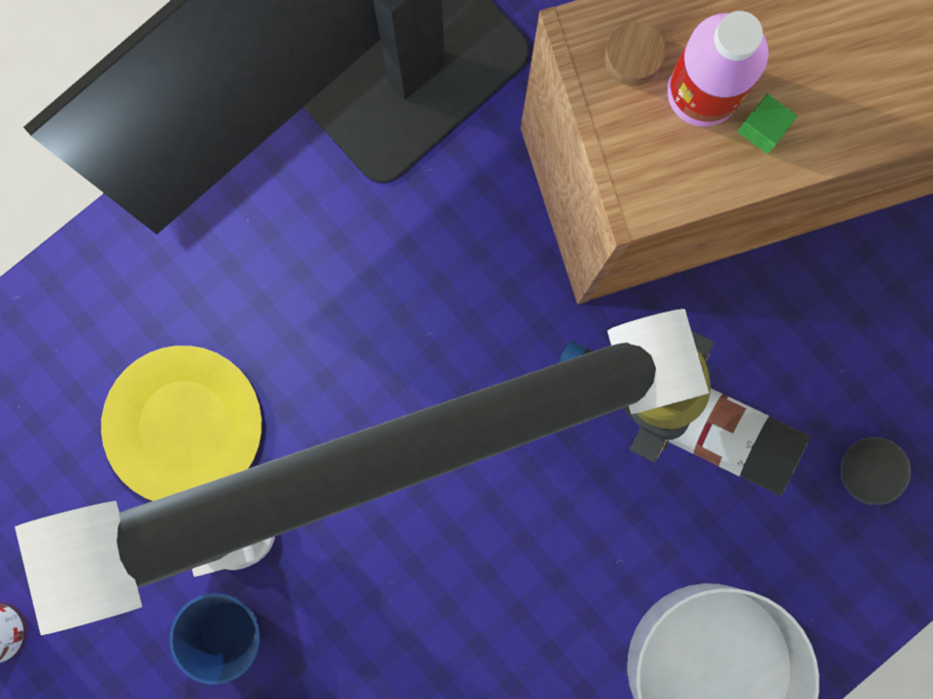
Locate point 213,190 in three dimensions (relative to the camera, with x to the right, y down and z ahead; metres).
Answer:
(-0.260, -0.163, 1.426)

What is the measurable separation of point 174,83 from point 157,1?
49.59 inches

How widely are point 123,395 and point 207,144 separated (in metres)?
0.337

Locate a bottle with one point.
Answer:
(717, 68)

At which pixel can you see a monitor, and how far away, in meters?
(260,76), 1.132 meters

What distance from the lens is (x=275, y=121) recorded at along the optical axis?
1259 millimetres

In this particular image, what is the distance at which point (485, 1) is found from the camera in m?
1.434

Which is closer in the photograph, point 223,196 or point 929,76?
point 929,76

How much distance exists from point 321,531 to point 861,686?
1.069 m

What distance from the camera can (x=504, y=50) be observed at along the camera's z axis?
142.9 cm

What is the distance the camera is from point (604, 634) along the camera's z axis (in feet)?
4.547

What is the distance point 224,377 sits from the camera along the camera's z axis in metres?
1.396

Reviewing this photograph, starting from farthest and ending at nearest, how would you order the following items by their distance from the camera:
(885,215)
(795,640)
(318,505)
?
1. (885,215)
2. (795,640)
3. (318,505)

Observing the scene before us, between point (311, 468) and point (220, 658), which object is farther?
point (220, 658)

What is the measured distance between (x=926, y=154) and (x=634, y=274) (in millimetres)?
310

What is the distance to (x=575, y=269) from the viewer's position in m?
1.342

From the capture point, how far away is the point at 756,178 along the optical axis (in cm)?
105.9

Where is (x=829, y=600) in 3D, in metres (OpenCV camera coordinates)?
(0.364, 0.252, 1.389)

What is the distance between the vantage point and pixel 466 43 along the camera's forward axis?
1.430 metres
